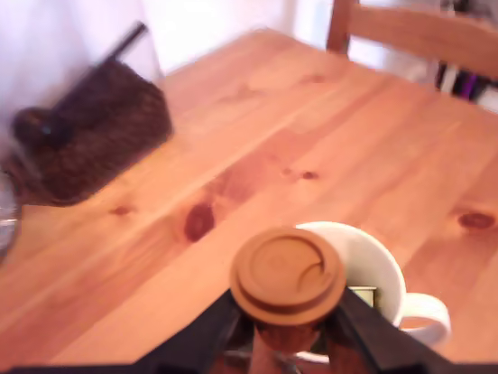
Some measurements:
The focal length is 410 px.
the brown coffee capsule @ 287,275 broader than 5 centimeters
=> No.
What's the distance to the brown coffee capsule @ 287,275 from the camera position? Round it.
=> 11 centimeters.
